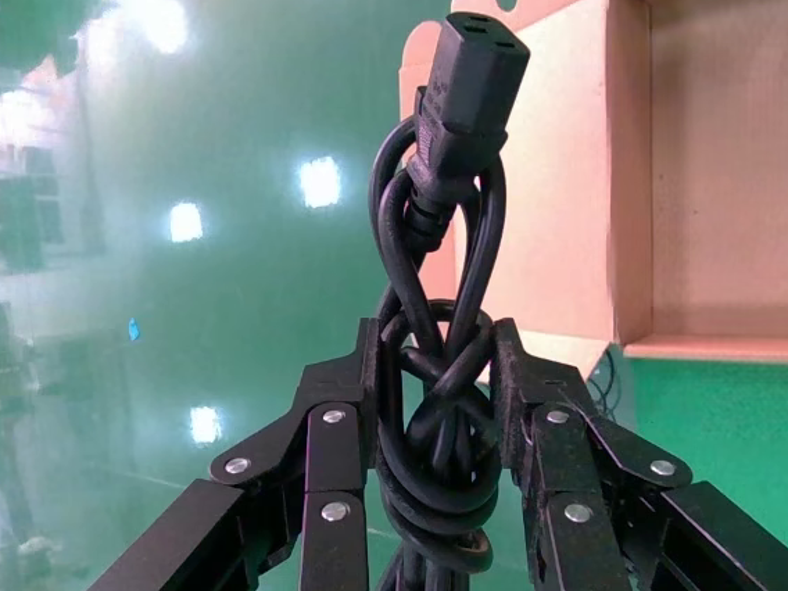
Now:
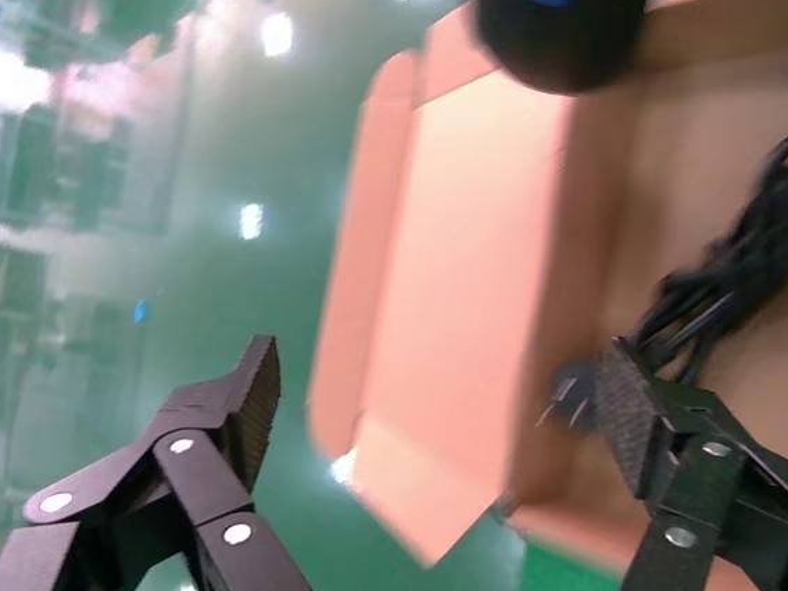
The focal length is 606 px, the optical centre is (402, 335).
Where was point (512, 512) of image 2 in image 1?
[623, 349]
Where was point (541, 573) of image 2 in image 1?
[649, 389]
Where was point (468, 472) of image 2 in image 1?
[579, 331]
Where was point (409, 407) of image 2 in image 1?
[511, 303]
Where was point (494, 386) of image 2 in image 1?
[586, 263]
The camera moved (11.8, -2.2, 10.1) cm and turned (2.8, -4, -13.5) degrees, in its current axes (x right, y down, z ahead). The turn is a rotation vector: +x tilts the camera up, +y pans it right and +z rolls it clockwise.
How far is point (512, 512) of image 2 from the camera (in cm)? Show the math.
Same point in image 1: (623, 349)
Lens distortion: small
Corrected for the turn = (623, 349) rotated by (-2.8, 4, 13.5) degrees = (660, 437)
Shift in x = 660 - 512 = 148 px
Pixels from centre = 660 - 402 = 258 px
Depth = (focal length × move right - pixels from centre × move ahead) / shift = (606 × 11.8 - 258 × 10.1) / 148 = (7150.8 - 2605.8) / 148 = 4545 / 148 = 30.7 cm
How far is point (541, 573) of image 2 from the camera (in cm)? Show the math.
Same point in image 1: (649, 389)
Lens distortion: small
Corrected for the turn = (649, 389) rotated by (-2.8, 4, 13.5) degrees = (678, 485)
Shift in x = 678 - 541 = 137 px
Pixels from centre = 678 - 402 = 276 px
Depth = (focal length × move right - pixels from centre × move ahead) / shift = (606 × 11.8 - 276 × 10.1) / 137 = (7150.8 - 2787.6) / 137 = 4363.2 / 137 = 31.8 cm
